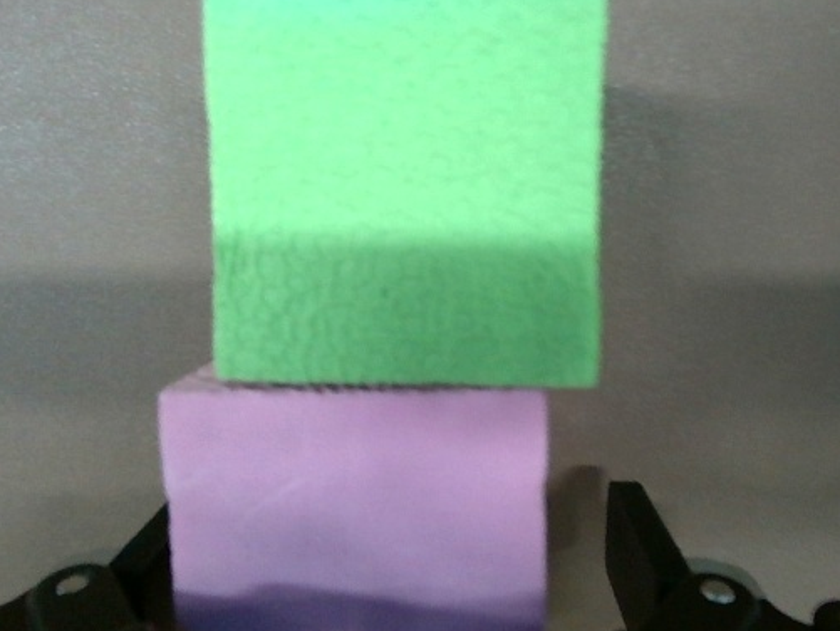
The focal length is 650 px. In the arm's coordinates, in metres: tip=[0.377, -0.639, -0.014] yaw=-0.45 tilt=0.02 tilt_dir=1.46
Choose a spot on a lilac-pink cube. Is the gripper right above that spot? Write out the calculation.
Lilac-pink cube: at (354, 495)
Going straight down, the gripper lands at: (417, 513)
Gap right in the image ≈ -0.004 m
Gap up in the image ≈ 0.033 m
Image right, in the arm's axes = (cos(yaw), sin(yaw)) = (cos(-0.45), sin(-0.45)) = (0.900, -0.435)
Image up, in the arm's axes = (-sin(yaw), cos(yaw)) = (0.435, 0.900)
Move = gap right × image right + gap up × image up = -0.004 × (0.900, -0.435) + 0.033 × (0.435, 0.900) = (0.011, 0.031) m
Goal = tip + move = (0.377, -0.639) + (0.011, 0.031) = (0.388, -0.608) m
Length of the move = √(0.011² + 0.031²) = 0.033 m
Lined up (within 0.02 m)? 0.033 ≥ 0.02, so no
